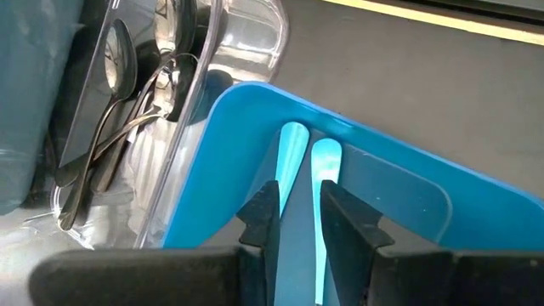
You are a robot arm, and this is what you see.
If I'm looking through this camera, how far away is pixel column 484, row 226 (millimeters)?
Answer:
121 mm
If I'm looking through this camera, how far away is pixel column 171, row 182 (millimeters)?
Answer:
201 mm
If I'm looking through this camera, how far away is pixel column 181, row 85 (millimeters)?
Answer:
183 mm
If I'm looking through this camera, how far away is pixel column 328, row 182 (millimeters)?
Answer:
104 mm
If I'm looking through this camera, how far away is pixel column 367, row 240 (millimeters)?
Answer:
63 mm
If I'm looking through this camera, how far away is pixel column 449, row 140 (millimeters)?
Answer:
144 mm
